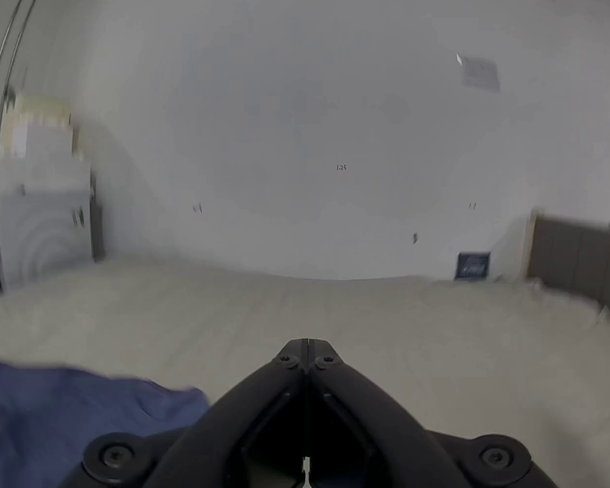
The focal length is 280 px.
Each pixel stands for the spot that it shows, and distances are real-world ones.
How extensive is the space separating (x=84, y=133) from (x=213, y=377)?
5.268ft

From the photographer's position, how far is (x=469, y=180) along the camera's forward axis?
1.066 metres

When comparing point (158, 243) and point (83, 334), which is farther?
point (158, 243)

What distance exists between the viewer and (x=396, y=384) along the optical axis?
46.5 centimetres

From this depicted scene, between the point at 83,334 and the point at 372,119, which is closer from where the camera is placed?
the point at 83,334

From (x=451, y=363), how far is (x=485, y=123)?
3.512ft

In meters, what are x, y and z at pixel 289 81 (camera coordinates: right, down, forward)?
(-0.068, -0.702, 1.058)

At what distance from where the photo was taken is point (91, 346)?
46.1 cm

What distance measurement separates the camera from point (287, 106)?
1.082 meters

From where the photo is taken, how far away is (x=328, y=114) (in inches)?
42.26

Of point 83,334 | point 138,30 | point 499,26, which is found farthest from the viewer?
point 138,30

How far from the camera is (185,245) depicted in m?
1.241

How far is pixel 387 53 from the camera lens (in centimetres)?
99.1

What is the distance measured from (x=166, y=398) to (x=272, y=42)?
4.381 ft

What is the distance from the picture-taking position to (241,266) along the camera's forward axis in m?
1.228

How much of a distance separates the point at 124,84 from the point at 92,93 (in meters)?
0.280

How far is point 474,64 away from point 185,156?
1443mm

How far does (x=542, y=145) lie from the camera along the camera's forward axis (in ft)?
3.227

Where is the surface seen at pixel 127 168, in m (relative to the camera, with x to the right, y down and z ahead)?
(-0.923, -0.375, 1.204)

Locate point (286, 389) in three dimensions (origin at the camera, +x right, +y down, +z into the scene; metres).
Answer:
(-0.006, 0.046, 0.080)

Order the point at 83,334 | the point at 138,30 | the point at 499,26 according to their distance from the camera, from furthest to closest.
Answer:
the point at 138,30 → the point at 499,26 → the point at 83,334

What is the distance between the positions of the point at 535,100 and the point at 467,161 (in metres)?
0.575

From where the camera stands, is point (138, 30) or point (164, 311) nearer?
point (164, 311)
